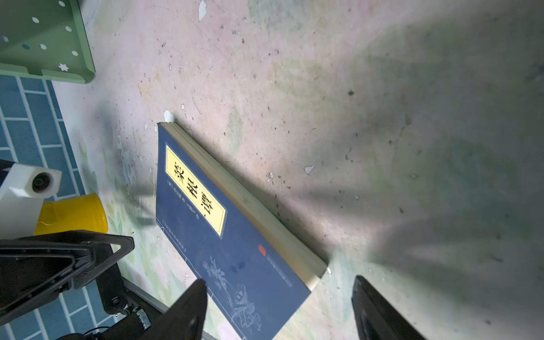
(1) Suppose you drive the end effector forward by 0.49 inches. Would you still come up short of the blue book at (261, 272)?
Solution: Yes.
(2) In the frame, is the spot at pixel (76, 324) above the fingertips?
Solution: No.
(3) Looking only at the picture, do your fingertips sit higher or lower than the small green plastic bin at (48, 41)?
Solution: In the picture, the fingertips appear lower than the small green plastic bin at (48, 41).
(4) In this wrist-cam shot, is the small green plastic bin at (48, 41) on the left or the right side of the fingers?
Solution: Left, no doubt.
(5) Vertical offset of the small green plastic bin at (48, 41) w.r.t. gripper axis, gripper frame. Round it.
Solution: Jog 5 inches up.
